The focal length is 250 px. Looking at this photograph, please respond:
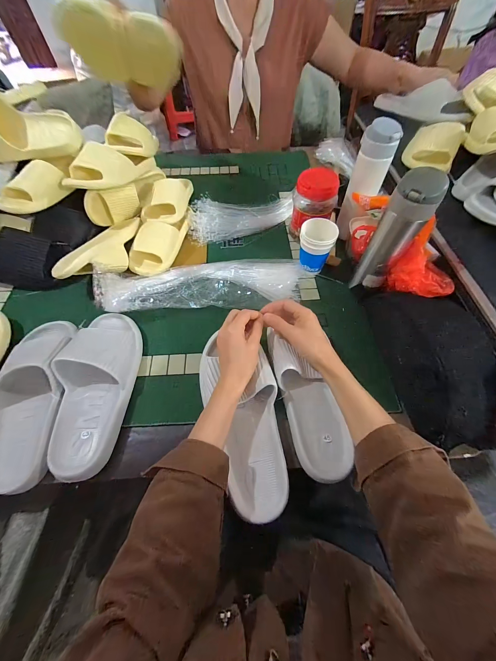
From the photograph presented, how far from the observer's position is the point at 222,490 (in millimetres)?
293

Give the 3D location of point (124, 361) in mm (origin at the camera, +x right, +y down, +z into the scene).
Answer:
(-203, 51, 412)

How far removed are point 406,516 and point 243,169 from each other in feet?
3.065

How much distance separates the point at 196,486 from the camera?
28.1 centimetres

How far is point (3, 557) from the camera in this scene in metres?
0.400

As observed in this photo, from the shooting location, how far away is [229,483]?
1.128 ft

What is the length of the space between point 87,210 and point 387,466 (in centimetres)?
73.6

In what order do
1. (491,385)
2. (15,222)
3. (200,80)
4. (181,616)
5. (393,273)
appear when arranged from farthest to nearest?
(200,80)
(15,222)
(393,273)
(491,385)
(181,616)

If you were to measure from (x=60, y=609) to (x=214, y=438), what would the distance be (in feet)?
1.235

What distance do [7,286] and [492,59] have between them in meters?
1.501

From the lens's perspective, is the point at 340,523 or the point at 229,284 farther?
the point at 229,284

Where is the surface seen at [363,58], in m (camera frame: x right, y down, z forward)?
(0.358, -0.843, 0.780)

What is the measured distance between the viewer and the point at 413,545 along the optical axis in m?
0.246

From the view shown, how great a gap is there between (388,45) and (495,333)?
1681 mm

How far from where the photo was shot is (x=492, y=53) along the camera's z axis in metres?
0.769

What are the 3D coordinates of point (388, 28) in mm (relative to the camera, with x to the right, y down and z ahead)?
(664, -1431, 1193)

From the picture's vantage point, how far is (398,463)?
27.6cm

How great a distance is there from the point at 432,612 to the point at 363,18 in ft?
5.903

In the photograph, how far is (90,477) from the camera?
0.345 m

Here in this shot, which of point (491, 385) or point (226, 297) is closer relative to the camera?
point (491, 385)

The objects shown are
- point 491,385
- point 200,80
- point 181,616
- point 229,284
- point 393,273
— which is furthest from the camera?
point 200,80

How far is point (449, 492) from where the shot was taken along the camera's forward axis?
24.3 centimetres

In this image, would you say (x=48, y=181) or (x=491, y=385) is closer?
(x=491, y=385)
